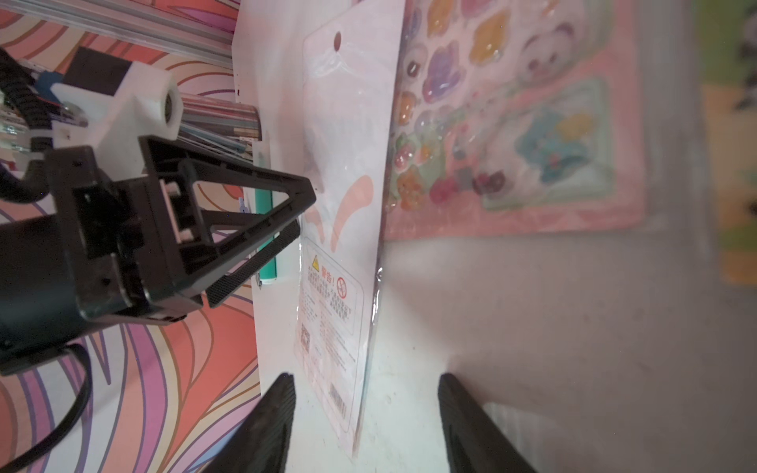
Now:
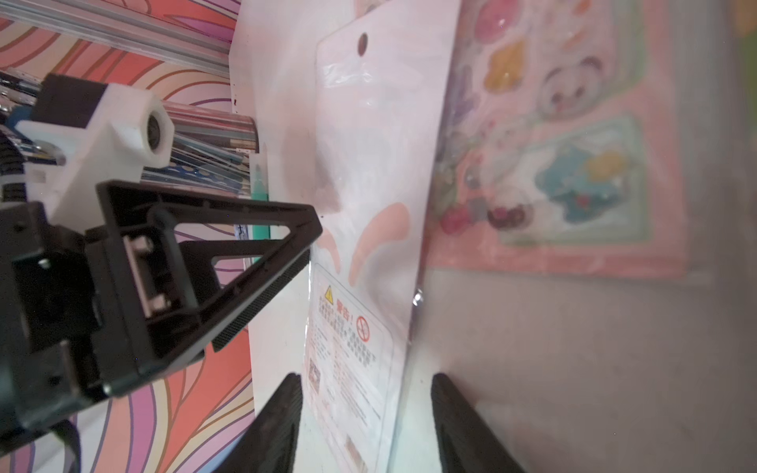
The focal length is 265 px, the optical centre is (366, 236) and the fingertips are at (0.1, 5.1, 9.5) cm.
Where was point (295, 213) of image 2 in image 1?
[294, 183]
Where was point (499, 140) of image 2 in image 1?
[482, 109]
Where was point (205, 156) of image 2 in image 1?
[210, 145]
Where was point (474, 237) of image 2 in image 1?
[460, 205]
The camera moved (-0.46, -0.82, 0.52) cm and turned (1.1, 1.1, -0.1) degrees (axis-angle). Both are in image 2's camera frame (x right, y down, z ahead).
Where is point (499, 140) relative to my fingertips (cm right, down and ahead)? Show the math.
Same point in image 1: (482, 109)
Lens distortion: small
Without the rotation = (482, 109) rotated by (-1.1, -1.1, 0.1) degrees = (475, 116)
Shift in x = 475 - 499 = -24 px
Pixels from centre = 475 - 366 = 109 px
Depth = (focal length * move right - pixels from centre * move ahead) / shift = (265 * (-0.46) - 109 * 0.52) / (-24) = (-121.9 - 56.68) / (-24) = -178.58 / (-24) = 7.4 cm
Right of the camera ~ 3.8 cm
Down from the camera ~ -2.5 cm
Offset = (right, down, depth) - fingertips = (3.8, -2.5, 7.4) - (0.1, 5.1, 9.5) = (3.7, -7.6, -2.1) cm
Between the fingers? no
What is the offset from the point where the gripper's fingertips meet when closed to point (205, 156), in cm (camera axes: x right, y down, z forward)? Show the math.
Same point in image 1: (210, 145)
Lens distortion: small
Without the rotation = (210, 145) rotated by (-1.1, -1.1, 0.1) degrees = (204, 149)
Shift in y = 149 - 156 = -7 px, too small to triangulate
Depth by eye ~ 26.2 cm
Right of the camera ~ -15.9 cm
Down from the camera ~ -7.3 cm
Offset = (right, down, depth) - fingertips = (-15.9, -7.3, 26.2) - (0.1, 5.1, 9.5) = (-16.0, -12.4, 16.7) cm
Between the fingers? no
